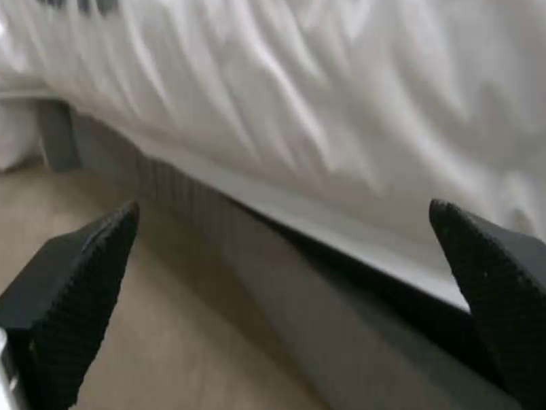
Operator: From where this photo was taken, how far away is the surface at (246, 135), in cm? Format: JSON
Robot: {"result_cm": 41.4}
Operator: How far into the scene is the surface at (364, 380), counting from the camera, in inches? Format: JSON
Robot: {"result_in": 19.5}
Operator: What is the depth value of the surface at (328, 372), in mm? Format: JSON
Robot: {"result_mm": 557}
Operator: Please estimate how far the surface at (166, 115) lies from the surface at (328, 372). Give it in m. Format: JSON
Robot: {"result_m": 0.407}
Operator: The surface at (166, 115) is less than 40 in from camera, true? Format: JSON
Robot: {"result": true}
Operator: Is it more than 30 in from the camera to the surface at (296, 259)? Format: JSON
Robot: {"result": false}
